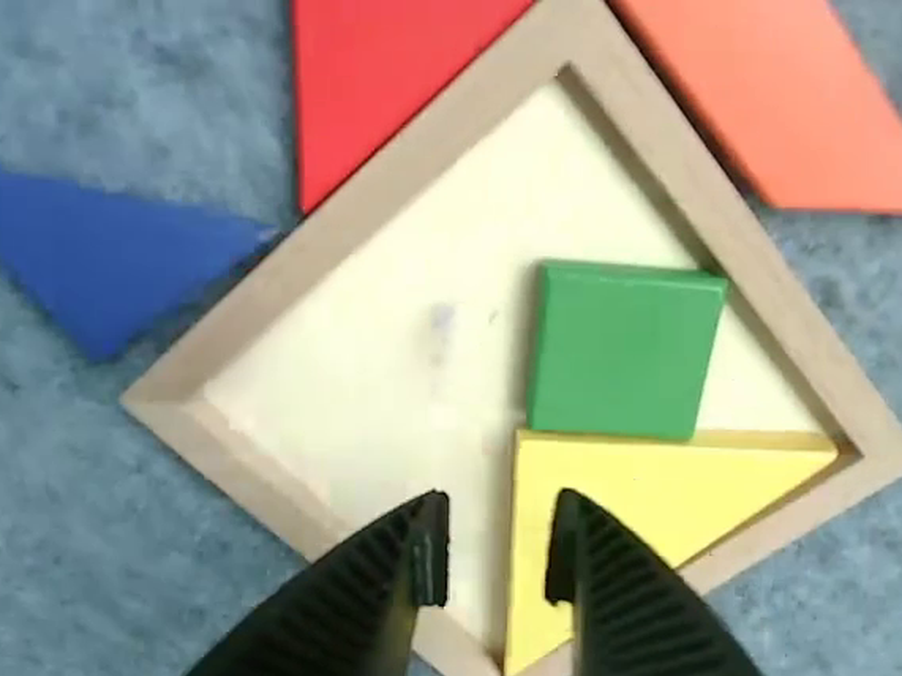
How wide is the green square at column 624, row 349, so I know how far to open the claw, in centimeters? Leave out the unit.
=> 3.5
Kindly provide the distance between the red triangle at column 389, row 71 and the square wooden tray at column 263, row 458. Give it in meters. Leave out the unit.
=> 0.085
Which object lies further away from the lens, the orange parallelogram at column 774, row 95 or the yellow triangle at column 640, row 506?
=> yellow triangle
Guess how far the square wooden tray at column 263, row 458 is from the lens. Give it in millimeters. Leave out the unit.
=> 158
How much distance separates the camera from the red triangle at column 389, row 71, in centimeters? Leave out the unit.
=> 12.1
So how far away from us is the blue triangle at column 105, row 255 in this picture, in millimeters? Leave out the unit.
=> 135
